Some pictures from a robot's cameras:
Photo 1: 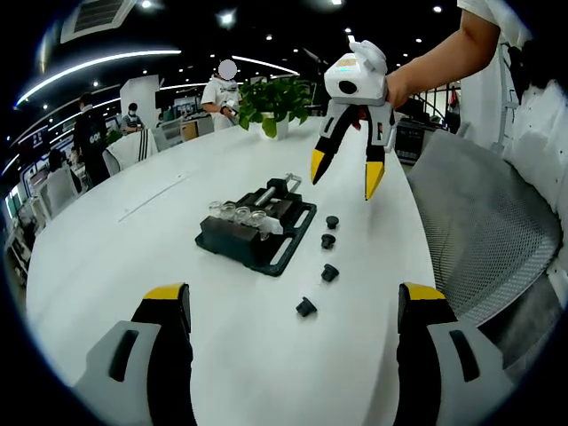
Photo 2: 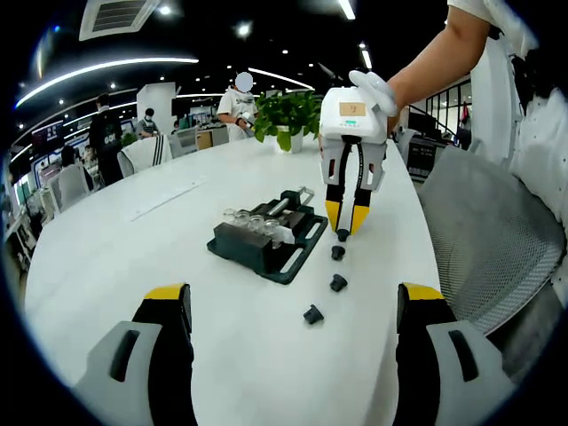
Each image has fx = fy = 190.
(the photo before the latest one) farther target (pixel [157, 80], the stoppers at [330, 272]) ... pixel [157, 80]
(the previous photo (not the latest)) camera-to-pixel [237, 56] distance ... 417.8 centimeters
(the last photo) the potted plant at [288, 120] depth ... 73.9 centimeters
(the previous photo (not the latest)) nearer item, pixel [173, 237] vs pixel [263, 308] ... pixel [263, 308]
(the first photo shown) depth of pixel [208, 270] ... 20.4 centimeters
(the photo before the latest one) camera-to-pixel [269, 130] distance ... 74.4 centimeters
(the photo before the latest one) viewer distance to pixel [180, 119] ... 266.0 centimeters
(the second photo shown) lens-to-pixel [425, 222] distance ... 29.7 centimeters
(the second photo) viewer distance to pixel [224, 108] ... 149.4 centimeters
